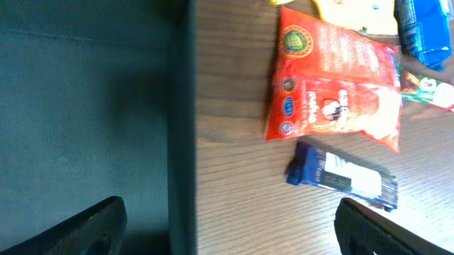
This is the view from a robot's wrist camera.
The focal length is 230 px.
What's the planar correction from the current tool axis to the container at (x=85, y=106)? left: 9.0 cm, up: 2.1 cm
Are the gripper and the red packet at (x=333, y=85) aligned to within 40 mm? no
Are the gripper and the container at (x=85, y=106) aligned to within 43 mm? no
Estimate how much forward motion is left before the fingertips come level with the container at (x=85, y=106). ~6.5 cm
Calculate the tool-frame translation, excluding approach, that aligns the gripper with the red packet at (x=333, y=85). right: 8.4 cm, up: 2.2 cm
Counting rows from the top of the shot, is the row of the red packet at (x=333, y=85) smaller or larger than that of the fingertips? smaller
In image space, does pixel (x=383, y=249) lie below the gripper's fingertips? yes
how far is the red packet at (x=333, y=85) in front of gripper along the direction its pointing ~10.9 cm
